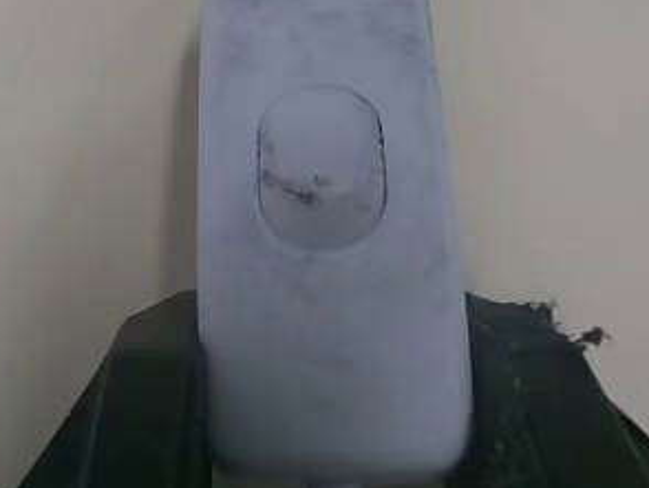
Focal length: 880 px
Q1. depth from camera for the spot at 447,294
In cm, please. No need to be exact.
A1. 8 centimetres

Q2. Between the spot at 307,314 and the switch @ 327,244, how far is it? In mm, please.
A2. 7 millimetres

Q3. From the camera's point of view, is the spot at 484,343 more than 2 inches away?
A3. Yep

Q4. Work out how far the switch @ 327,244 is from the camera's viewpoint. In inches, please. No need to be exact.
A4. 3 inches

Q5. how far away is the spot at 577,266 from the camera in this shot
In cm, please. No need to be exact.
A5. 10 centimetres

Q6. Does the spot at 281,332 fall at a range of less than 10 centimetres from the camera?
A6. Yep

